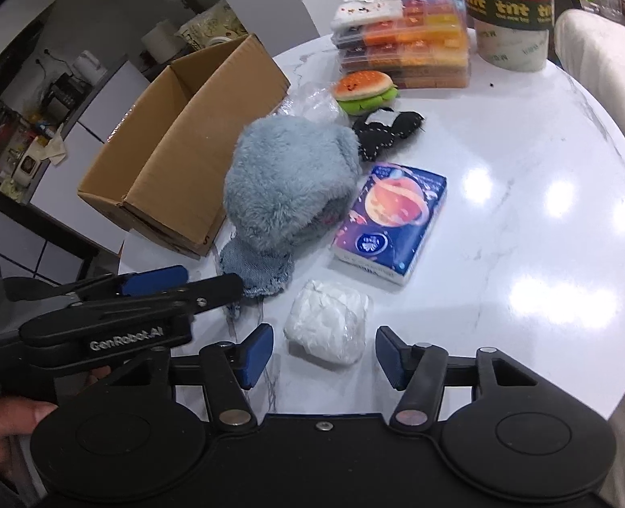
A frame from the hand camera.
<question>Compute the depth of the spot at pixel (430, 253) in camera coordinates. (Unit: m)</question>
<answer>It's roughly 0.18m from the lens.</answer>
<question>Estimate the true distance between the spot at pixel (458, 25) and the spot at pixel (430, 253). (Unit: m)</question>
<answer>About 0.21m, straight-line.</answer>
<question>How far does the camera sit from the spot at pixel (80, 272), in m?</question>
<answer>Maybe 1.70m.</answer>
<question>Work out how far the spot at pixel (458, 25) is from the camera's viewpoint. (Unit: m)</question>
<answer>Roughly 0.19m.</answer>
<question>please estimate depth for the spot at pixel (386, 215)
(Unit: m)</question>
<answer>It's roughly 0.18m from the lens.</answer>
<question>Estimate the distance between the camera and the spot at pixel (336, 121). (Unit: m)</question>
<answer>The camera is 0.22m from the spot at pixel (336, 121).</answer>
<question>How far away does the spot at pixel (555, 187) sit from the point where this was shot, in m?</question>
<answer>The camera is 0.16m from the spot at pixel (555, 187).</answer>
